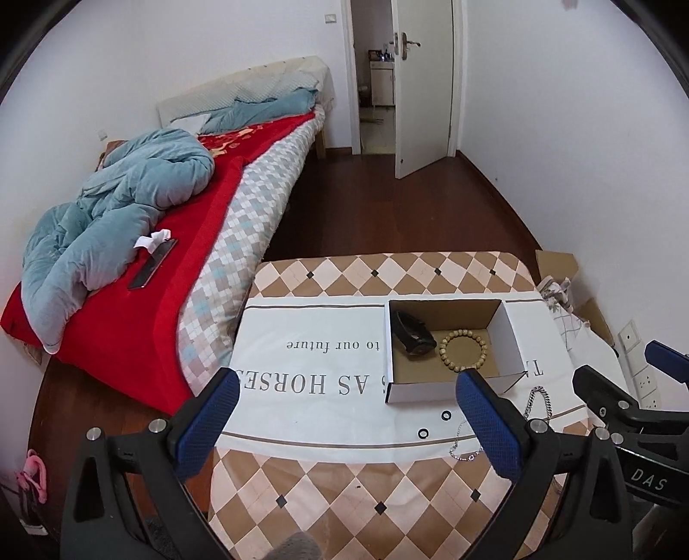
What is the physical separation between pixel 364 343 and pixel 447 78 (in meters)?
2.181

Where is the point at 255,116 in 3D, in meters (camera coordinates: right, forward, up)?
(-0.641, 1.475, 1.234)

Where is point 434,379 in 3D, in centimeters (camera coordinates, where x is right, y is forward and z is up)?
(12.4, 34.6, -12.3)

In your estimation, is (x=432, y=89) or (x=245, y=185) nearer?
(x=245, y=185)

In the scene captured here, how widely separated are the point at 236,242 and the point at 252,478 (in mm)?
491

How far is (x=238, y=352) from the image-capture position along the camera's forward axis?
0.395 meters

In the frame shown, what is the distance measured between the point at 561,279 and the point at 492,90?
4.445 feet

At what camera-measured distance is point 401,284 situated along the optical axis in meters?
0.468

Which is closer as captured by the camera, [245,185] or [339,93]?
[245,185]

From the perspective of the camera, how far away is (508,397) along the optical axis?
12.23 inches

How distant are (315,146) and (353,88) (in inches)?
24.54

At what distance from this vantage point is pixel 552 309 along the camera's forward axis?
0.675 m

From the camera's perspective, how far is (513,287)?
0.447 metres

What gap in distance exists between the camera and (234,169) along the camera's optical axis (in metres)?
0.763

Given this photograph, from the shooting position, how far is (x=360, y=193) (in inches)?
63.71

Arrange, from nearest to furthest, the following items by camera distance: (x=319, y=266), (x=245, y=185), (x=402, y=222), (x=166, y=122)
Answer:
(x=319, y=266) → (x=245, y=185) → (x=402, y=222) → (x=166, y=122)

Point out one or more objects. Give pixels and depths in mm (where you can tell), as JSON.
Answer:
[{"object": "wooden bead bracelet", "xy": [463, 348]}, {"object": "bed", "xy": [188, 247], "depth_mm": 508}, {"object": "thick silver chain", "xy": [536, 398]}, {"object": "thin silver chain", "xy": [463, 444]}, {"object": "door", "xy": [424, 86], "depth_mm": 1355}, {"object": "open cardboard box", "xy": [510, 335], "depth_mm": 313}]

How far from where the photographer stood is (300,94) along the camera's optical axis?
150.6 centimetres
